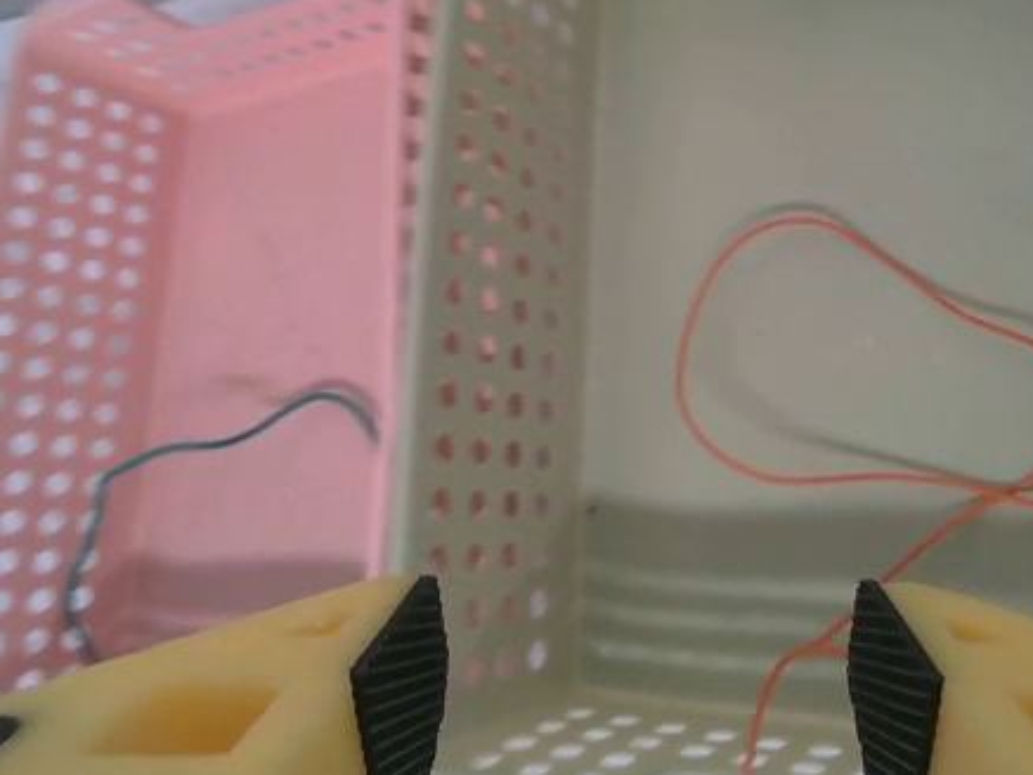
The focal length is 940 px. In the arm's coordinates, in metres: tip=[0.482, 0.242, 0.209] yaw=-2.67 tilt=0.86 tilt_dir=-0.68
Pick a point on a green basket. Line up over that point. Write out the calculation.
Green basket: pixel (507, 166)
Spot straight below the gripper: (946, 588)
Error right in the picture ≈ -0.114 m
Error up in the picture ≈ 0.128 m
Picture right, in the arm's axes = (cos(yaw), sin(yaw)) = (cos(-2.67), sin(-2.67)) = (-0.891, -0.454)
Picture up, in the arm's axes = (-sin(yaw), cos(yaw)) = (0.454, -0.891)
Move = error right * picture right + error up * picture up = -0.114 * (-0.891, -0.454) + 0.128 * (0.454, -0.891) = (0.160, -0.062) m
Goal = tip + move = (0.482, 0.242) + (0.160, -0.062) = (0.642, 0.180) m
Length of the move = sqrt(0.160^2 + (-0.062)^2) = 0.172 m
Already lined up (within 0.02 m)? 0.172 >= 0.02, so no
